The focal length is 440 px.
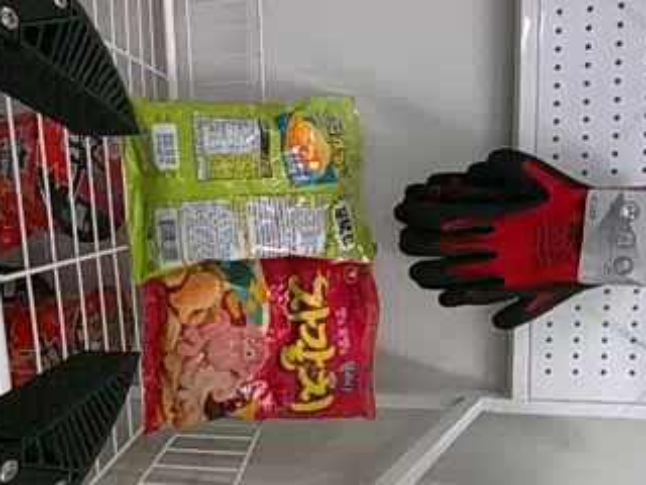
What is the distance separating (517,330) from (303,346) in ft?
0.690

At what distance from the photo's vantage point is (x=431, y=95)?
1.454 feet

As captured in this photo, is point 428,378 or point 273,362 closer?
point 273,362

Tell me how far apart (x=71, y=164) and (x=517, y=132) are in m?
0.409

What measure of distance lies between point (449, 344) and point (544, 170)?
20.5cm

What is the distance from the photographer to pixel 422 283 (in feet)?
1.167

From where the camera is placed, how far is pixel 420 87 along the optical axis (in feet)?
1.454

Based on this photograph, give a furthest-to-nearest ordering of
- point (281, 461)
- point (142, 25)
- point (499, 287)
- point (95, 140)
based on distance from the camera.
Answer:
point (281, 461)
point (142, 25)
point (95, 140)
point (499, 287)

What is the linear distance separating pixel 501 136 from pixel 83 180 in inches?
15.72

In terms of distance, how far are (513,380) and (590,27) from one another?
336 mm

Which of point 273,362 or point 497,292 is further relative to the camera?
point 273,362

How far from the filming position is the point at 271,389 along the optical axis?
397 mm

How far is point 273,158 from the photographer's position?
38.3cm

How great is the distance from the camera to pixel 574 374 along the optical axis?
44.4cm

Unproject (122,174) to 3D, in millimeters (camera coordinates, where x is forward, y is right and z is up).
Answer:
(414, -196, 66)

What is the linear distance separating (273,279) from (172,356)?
0.114m

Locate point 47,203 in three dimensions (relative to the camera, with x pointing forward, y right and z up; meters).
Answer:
(0.330, -0.218, 0.031)

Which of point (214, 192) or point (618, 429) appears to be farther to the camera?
point (618, 429)

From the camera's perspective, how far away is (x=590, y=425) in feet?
1.518

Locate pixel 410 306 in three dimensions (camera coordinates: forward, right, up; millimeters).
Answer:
(470, 91, -67)

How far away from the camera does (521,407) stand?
0.450 metres

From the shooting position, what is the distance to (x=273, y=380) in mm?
399

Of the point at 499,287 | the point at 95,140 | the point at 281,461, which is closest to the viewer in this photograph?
the point at 499,287
